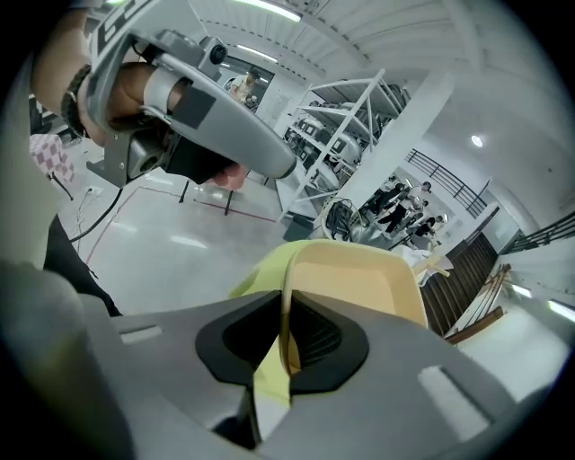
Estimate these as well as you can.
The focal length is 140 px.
The offset in depth of the surface at (194,225) relative to the surface at (266,169) is 98.8cm.
From the lens, the surface at (384,151) is about 106.9cm away.
Judging by eye, the surface at (231,260) is 106.3cm from the camera.
